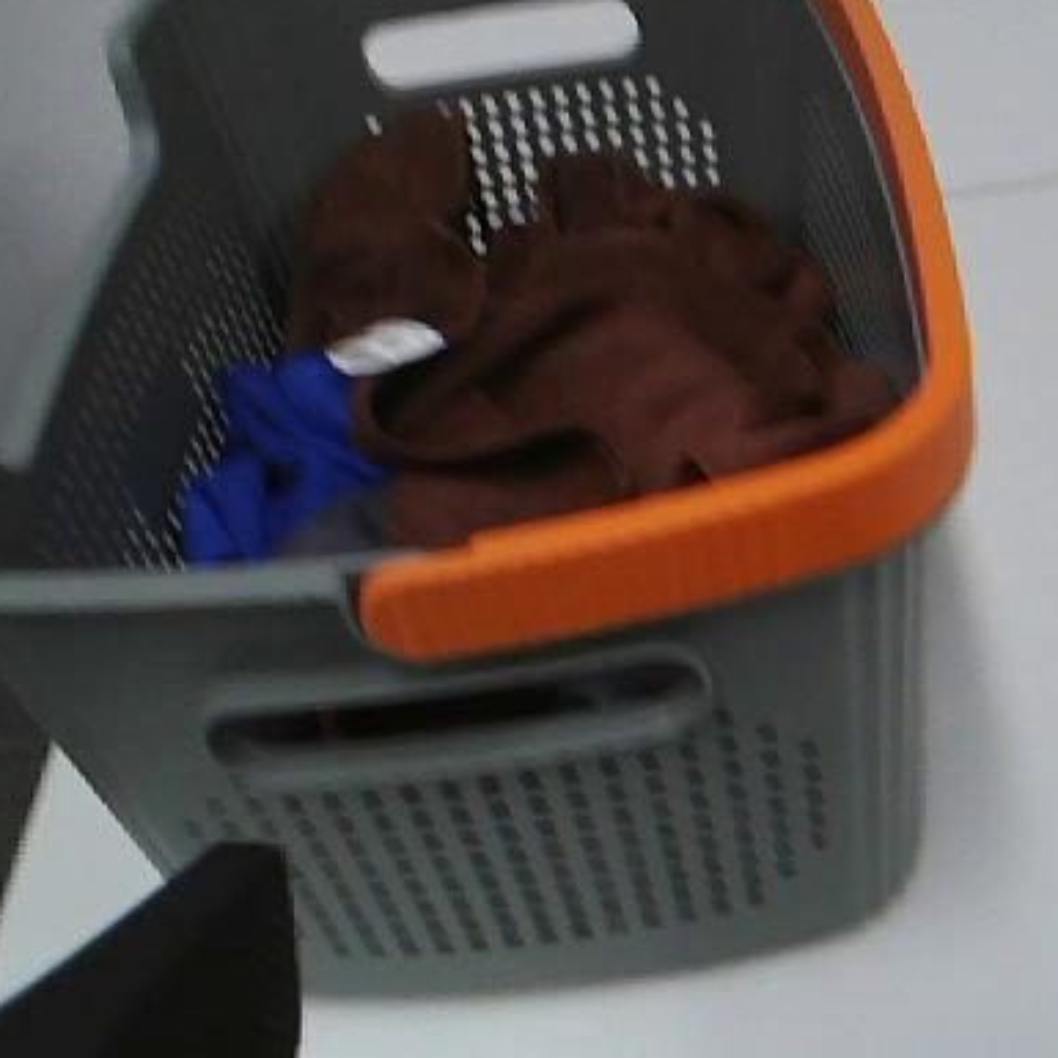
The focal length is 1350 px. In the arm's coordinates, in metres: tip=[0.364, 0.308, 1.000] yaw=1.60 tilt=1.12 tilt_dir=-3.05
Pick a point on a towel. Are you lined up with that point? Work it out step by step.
Towel: pixel (608, 353)
Going straight down, the gripper lands: below the picture
Error right in the picture ≈ -0.045 m
Error up in the picture ≈ 0.337 m
Picture right, in the arm's axes = (cos(yaw), sin(yaw)) = (cos(1.60), sin(1.60)) = (-0.029, 1.000)
Picture up, in the arm's axes = (-sin(yaw), cos(yaw)) = (-1.000, -0.029)
Move = error right × picture right + error up × picture up = -0.045 × (-0.029, 1.000) + 0.337 × (-1.000, -0.029) = (-0.336, -0.055) m
Goal = tip + move = (0.364, 0.308) + (-0.336, -0.055) = (0.028, 0.253) m
Length of the move = √((-0.336)² + (-0.055)²) = 0.340 m
Lined up (within 0.02 m)? 0.340 ≥ 0.02, so no
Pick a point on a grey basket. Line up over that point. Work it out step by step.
Grey basket: pixel (638, 806)
Going straight down, the gripper lands: below the picture
Error right in the picture ≈ -0.031 m
Error up in the picture ≈ 0.143 m
Picture right, in the arm's axes = (cos(yaw), sin(yaw)) = (cos(1.60), sin(1.60)) = (-0.029, 1.000)
Picture up, in the arm's axes = (-sin(yaw), cos(yaw)) = (-1.000, -0.029)
Move = error right × picture right + error up × picture up = -0.031 × (-0.029, 1.000) + 0.143 × (-1.000, -0.029) = (-0.142, -0.035) m
Goal = tip + move = (0.364, 0.308) + (-0.142, -0.035) = (0.222, 0.273) m
Length of the move = √((-0.142)² + (-0.035)²) = 0.146 m
Lined up already (within 0.02 m)? 0.146 ≥ 0.02, so no
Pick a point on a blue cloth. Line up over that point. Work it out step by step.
Blue cloth: pixel (278, 465)
Going straight down, the gripper lands: below the picture
Error right in the picture ≈ -0.168 m
Error up in the picture ≈ 0.312 m
Picture right, in the arm's axes = (cos(yaw), sin(yaw)) = (cos(1.60), sin(1.60)) = (-0.029, 1.000)
Picture up, in the arm's axes = (-sin(yaw), cos(yaw)) = (-1.000, -0.029)
Move = error right × picture right + error up × picture up = -0.168 × (-0.029, 1.000) + 0.312 × (-1.000, -0.029) = (-0.307, -0.177) m
Goal = tip + move = (0.364, 0.308) + (-0.307, -0.177) = (0.057, 0.131) m
Length of the move = √((-0.307)² + (-0.177)²) = 0.354 m
Lined up already (within 0.02 m)? 0.354 ≥ 0.02, so no
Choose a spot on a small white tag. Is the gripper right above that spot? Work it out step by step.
Small white tag: pixel (383, 344)
Going straight down, the gripper lands: below the picture
Error right in the picture ≈ -0.119 m
Error up in the picture ≈ 0.321 m
Picture right, in the arm's axes = (cos(yaw), sin(yaw)) = (cos(1.60), sin(1.60)) = (-0.029, 1.000)
Picture up, in the arm's axes = (-sin(yaw), cos(yaw)) = (-1.000, -0.029)
Move = error right × picture right + error up × picture up = -0.119 × (-0.029, 1.000) + 0.321 × (-1.000, -0.029) = (-0.318, -0.128) m
Goal = tip + move = (0.364, 0.308) + (-0.318, -0.128) = (0.046, 0.180) m
Length of the move = √((-0.318)² + (-0.128)²) = 0.343 m
Lined up (within 0.02 m)? 0.343 ≥ 0.02, so no
